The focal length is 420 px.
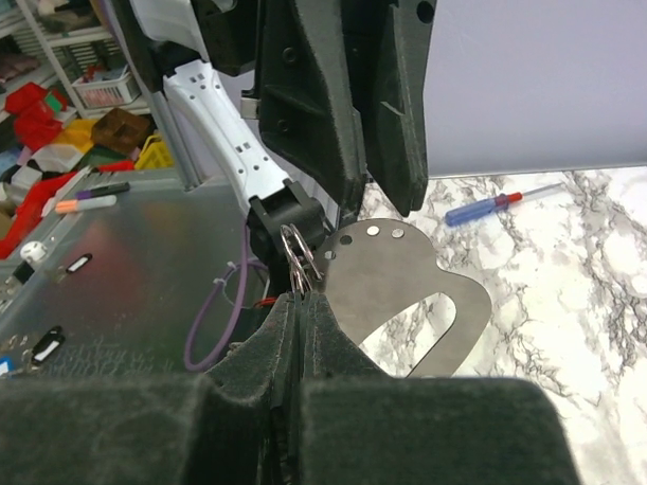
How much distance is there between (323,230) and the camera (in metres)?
0.50

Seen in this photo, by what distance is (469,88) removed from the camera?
661mm

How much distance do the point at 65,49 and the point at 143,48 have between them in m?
2.30

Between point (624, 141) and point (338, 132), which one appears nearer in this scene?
point (338, 132)

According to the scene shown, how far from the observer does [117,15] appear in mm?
463

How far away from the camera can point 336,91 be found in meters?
0.14

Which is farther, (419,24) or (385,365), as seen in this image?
(385,365)

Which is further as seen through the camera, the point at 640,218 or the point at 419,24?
the point at 640,218

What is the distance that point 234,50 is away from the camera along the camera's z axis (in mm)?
293

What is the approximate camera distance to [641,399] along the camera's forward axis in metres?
0.39

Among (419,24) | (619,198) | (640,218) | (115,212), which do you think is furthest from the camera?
(115,212)

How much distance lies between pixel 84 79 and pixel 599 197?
2.57 m

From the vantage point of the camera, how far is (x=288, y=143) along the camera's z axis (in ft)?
0.61

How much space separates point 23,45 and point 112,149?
805 mm

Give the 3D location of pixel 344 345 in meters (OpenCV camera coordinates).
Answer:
(0.005, 0.023, 0.093)

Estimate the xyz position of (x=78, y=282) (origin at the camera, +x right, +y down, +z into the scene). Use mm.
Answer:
(-390, 63, 656)

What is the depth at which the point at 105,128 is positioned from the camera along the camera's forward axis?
2.16 meters

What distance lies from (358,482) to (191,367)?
504 millimetres

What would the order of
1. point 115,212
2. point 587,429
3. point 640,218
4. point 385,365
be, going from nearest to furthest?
point 587,429, point 385,365, point 640,218, point 115,212

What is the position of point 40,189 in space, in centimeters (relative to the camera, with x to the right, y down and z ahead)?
(-89.1, -16.9, 129.8)

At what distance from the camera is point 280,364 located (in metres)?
0.08

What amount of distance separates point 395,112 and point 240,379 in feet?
0.39

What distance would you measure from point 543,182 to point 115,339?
0.68m
